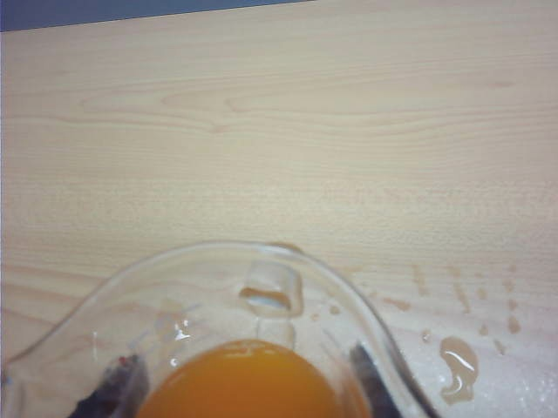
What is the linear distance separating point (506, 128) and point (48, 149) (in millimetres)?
264

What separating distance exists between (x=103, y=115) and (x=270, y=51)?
13.6 cm

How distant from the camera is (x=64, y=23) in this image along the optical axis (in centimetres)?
46.1

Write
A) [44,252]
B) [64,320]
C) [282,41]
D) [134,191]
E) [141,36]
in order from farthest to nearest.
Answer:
[141,36] > [282,41] > [134,191] > [44,252] > [64,320]

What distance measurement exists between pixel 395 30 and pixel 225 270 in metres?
0.25

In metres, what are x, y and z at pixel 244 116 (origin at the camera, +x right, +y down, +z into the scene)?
(-0.025, -0.057, 0.246)

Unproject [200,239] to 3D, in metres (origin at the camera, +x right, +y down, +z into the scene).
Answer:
(-0.036, 0.014, 0.172)

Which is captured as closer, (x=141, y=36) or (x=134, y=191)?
(x=134, y=191)

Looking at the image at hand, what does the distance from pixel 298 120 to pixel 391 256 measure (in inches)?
4.44

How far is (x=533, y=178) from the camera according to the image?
0.561ft

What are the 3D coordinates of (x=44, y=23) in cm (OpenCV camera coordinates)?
(-28.1, -21.6, 46.6)

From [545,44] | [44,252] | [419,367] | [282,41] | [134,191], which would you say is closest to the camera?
[419,367]

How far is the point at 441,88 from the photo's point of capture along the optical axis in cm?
23.7

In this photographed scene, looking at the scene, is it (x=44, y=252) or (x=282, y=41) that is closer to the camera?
(x=44, y=252)

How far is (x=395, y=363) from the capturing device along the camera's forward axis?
12.1 centimetres

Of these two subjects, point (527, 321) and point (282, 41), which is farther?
point (282, 41)

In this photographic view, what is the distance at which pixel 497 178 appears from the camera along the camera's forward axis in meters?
0.17

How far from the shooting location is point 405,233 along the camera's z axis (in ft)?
0.52

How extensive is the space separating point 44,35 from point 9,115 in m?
0.20

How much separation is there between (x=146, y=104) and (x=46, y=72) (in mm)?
145

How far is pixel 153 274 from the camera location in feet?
0.54

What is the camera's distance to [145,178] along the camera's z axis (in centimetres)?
21.2

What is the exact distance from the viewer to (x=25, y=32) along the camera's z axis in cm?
46.0
